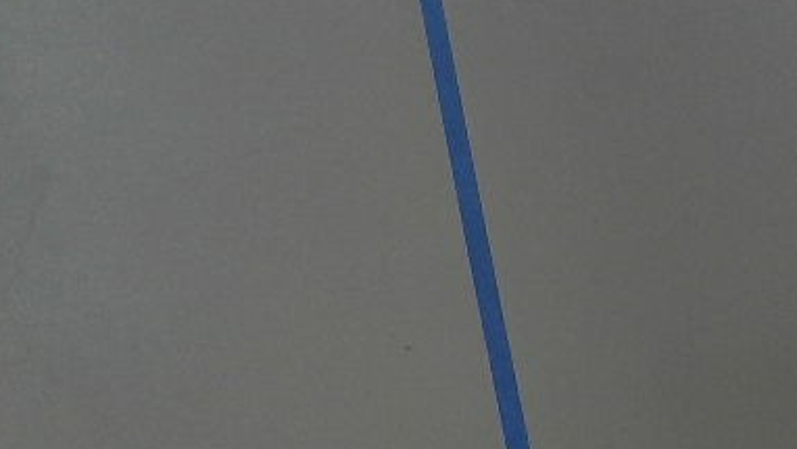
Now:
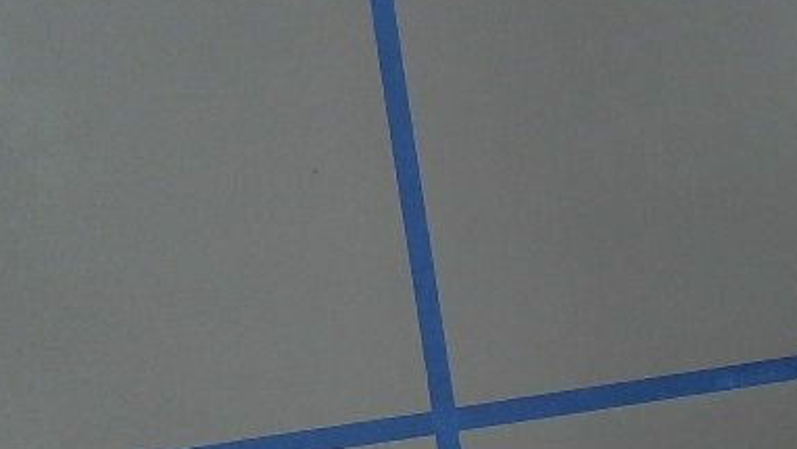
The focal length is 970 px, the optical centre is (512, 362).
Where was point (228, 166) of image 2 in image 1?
[324, 347]
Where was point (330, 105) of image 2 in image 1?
[420, 284]
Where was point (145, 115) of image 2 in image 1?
[244, 303]
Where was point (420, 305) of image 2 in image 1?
out of view
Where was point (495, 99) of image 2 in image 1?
[578, 270]
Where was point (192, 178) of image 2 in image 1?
[291, 360]
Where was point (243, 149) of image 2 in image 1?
[338, 330]
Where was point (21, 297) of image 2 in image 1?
out of view
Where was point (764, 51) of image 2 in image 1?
out of view
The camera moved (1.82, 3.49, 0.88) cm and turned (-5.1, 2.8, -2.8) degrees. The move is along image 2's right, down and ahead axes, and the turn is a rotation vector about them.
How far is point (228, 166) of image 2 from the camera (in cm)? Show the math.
Match in image 1: (324, 347)
Lens distortion: small
Corrected for the turn = (324, 347) rotated by (5.1, -2.8, 2.8) degrees = (276, 249)
Disparity in y = 249 - 166 = 83 px
Pixels from centre = 249 - 362 = -113 px
Depth = (focal length × move down - pixels from centre × move ahead) / disparity = (970 × 3.49 - (-113) × 0.88) / 83 = (3385.3 - (-99.44)) / 83 = 3484.74 / 83 = 42.0 cm
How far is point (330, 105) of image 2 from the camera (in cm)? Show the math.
Match in image 1: (420, 284)
Lens distortion: small
Corrected for the turn = (420, 284) rotated by (5.1, -2.8, 2.8) degrees = (377, 190)
Disparity in y = 190 - 105 = 85 px
Pixels from centre = 190 - 362 = -172 px
Depth = (focal length × move down - pixels from centre × move ahead) / disparity = (970 × 3.49 - (-172) × 0.88) / 85 = (3385.3 - (-151.36)) / 85 = 3536.66 / 85 = 41.6 cm
